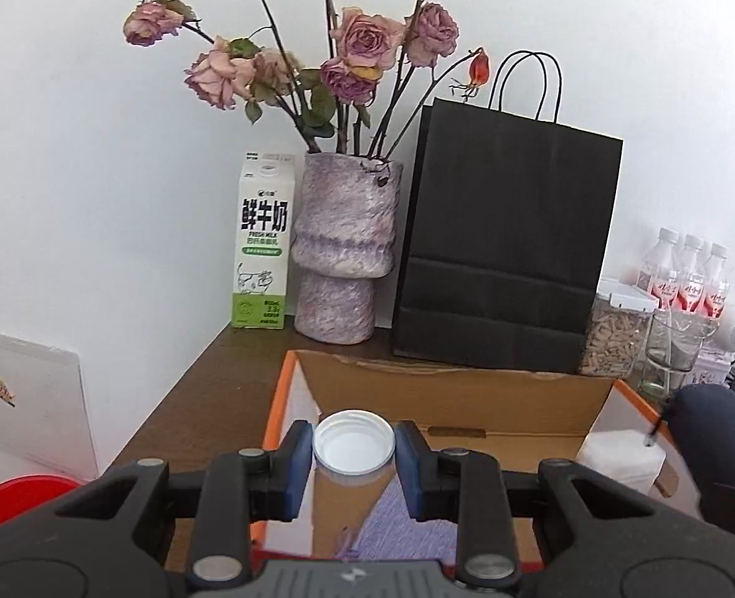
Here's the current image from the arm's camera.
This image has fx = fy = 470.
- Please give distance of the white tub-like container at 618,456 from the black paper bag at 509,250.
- 331 millimetres
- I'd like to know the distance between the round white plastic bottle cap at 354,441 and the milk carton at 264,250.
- 470 millimetres
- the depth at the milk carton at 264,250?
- 588 millimetres
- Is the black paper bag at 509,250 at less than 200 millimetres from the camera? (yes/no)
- no
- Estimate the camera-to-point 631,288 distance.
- 630 millimetres
